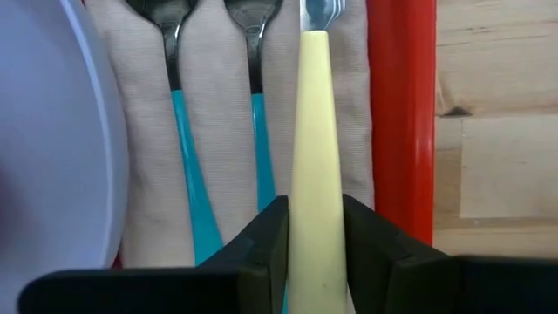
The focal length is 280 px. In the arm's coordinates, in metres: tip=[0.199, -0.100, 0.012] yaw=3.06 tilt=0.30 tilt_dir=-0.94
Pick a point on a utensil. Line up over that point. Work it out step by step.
Utensil: pixel (316, 232)
Spot straight below the gripper: (312, 206)
Offset right in the image ≈ 0.004 m
Offset up in the image ≈ 0.000 m
Image right, in the arm's axes = (cos(yaw), sin(yaw)) = (cos(3.06), sin(3.06)) = (-0.997, 0.082)
Image up, in the arm's axes = (-sin(yaw), cos(yaw)) = (-0.082, -0.997)
Move = offset right * image right + offset up * image up = 0.004 * (-0.997, 0.082) + 0.000 * (-0.082, -0.997) = (-0.004, 0.000) m
Goal = tip + move = (0.199, -0.100) + (-0.004, 0.000) = (0.195, -0.100) m
Distance to move = sqrt((-0.004)^2 + 0.000^2) = 0.004 m
Lined up to begin with (within 0.02 m)? 0.004 < 0.02, so yes
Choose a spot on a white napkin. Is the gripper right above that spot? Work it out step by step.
White napkin: pixel (214, 64)
Spot straight below the gripper: (312, 206)
Offset right in the image ≈ -0.045 m
Offset up in the image ≈ 0.058 m
Image right, in the arm's axes = (cos(yaw), sin(yaw)) = (cos(3.06), sin(3.06)) = (-0.997, 0.082)
Image up, in the arm's axes = (-sin(yaw), cos(yaw)) = (-0.082, -0.997)
Move = offset right * image right + offset up * image up = -0.045 * (-0.997, 0.082) + 0.058 * (-0.082, -0.997) = (0.040, -0.062) m
Goal = tip + move = (0.199, -0.100) + (0.040, -0.062) = (0.239, -0.162) m
Distance to move = sqrt(0.040^2 + (-0.062)^2) = 0.074 m
Lined up (within 0.02 m)? 0.074 >= 0.02, so no
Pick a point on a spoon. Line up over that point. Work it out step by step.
Spoon: pixel (253, 13)
Spot straight below the gripper: (312, 206)
Offset right in the image ≈ -0.026 m
Offset up in the image ≈ 0.077 m
Image right, in the arm's axes = (cos(yaw), sin(yaw)) = (cos(3.06), sin(3.06)) = (-0.997, 0.082)
Image up, in the arm's axes = (-sin(yaw), cos(yaw)) = (-0.082, -0.997)
Move = offset right * image right + offset up * image up = -0.026 * (-0.997, 0.082) + 0.077 * (-0.082, -0.997) = (0.020, -0.079) m
Goal = tip + move = (0.199, -0.100) + (0.020, -0.079) = (0.219, -0.179) m
Distance to move = sqrt(0.020^2 + (-0.079)^2) = 0.081 m
Lined up to begin with (within 0.02 m)? 0.081 >= 0.02, so no
